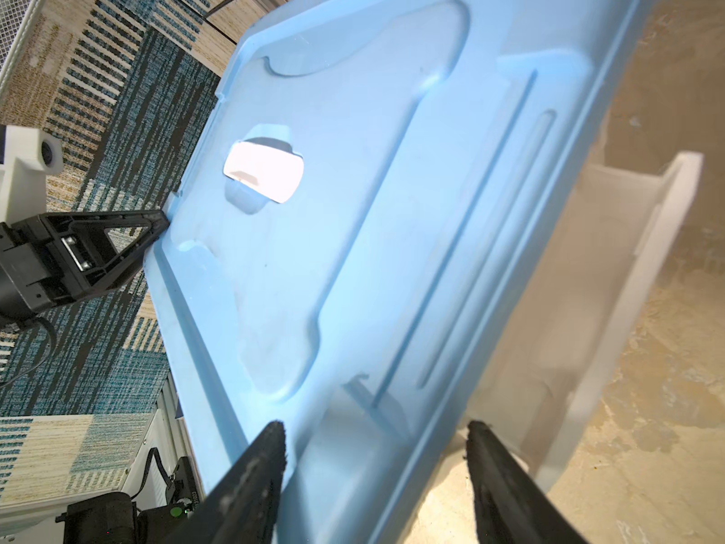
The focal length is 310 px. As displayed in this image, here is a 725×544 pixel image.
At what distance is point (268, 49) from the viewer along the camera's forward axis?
244 millimetres

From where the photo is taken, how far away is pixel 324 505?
0.268 feet

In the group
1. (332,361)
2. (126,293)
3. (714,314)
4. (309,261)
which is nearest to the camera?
(332,361)

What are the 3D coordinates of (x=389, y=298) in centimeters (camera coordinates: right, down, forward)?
(0.9, 0.8, 9.5)

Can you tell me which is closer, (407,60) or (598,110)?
(598,110)

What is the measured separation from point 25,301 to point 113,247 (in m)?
0.066

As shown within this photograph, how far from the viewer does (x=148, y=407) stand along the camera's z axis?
714 millimetres

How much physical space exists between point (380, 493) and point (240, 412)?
0.080m

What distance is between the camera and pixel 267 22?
0.814ft

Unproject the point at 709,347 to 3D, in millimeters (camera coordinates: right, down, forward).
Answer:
(193, 39, 161)

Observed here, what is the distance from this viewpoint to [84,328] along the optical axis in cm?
59.6

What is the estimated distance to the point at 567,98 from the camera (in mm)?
72

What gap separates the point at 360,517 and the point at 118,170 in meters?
0.664

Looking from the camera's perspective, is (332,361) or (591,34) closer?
(591,34)

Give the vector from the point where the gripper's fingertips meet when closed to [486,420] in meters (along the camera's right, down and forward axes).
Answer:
(0.061, 0.023, 0.061)

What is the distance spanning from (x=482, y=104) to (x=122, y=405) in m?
0.862

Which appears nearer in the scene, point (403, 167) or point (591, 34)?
point (591, 34)

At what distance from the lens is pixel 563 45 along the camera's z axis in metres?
0.074

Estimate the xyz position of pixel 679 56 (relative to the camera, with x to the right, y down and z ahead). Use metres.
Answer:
(0.227, -0.144, 0.205)

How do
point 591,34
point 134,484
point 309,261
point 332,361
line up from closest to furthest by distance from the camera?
point 591,34 → point 332,361 → point 309,261 → point 134,484

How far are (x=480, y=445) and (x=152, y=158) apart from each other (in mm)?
675

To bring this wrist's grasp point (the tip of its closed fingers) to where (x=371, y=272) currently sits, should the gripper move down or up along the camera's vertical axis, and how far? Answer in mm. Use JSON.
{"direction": "up", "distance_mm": 49}

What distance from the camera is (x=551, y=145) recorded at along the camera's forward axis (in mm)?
73

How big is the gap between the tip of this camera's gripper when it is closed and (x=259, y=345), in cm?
6.7

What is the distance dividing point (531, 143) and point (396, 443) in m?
0.079

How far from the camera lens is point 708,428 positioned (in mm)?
153

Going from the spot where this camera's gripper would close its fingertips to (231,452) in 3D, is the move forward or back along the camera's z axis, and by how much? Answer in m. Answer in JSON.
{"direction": "forward", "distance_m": 0.026}
